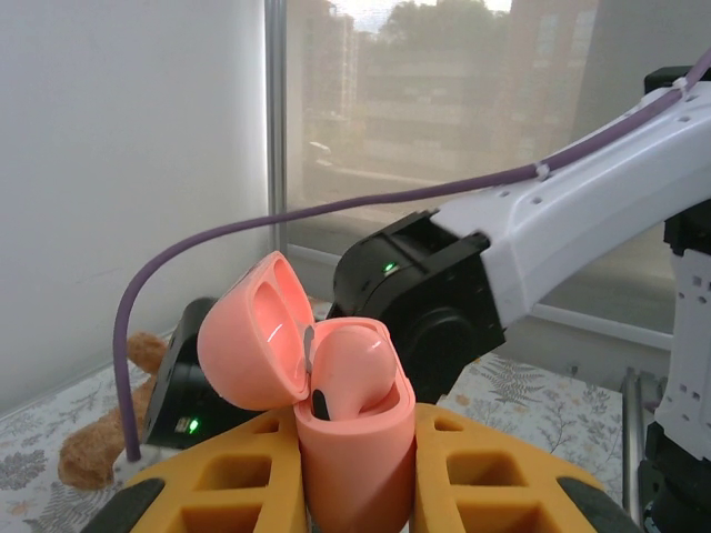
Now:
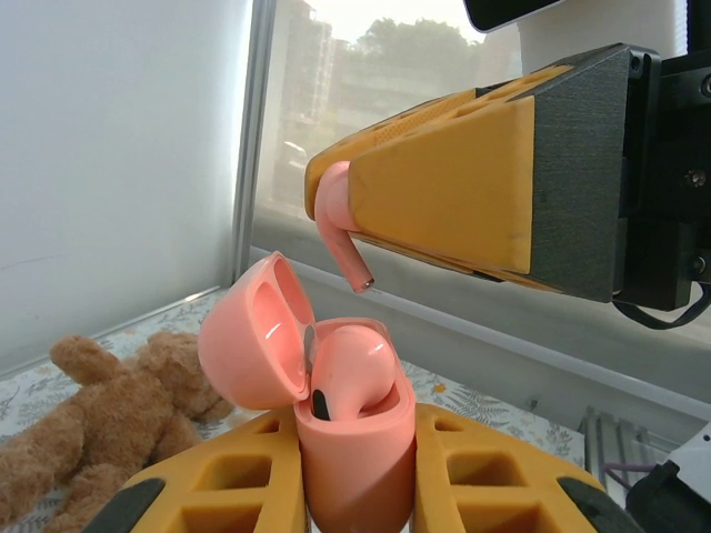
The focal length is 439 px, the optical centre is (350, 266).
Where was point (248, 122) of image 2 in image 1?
[272, 128]
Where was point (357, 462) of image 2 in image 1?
moved
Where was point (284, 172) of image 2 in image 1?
[313, 171]
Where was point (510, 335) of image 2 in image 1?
[543, 304]
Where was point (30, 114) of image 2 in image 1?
[84, 147]
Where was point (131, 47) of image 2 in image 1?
[161, 75]
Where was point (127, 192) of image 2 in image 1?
[171, 205]
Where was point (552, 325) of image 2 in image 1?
[584, 290]
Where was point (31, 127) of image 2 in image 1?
[86, 158]
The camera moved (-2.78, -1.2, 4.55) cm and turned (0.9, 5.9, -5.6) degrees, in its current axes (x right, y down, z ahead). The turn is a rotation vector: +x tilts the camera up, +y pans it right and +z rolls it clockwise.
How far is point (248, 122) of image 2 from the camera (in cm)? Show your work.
Match in image 1: (272, 128)
Lens distortion: small
Without the rotation = (272, 128) rotated by (-0.9, -5.9, 5.6) degrees = (239, 123)
Parallax in x = 239 − 248 = -9 px, too small to triangulate
Depth ≈ 85.2 cm
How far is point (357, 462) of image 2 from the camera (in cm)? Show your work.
Match in image 1: it moved, so can't triangulate
Depth ≈ 6.8 cm
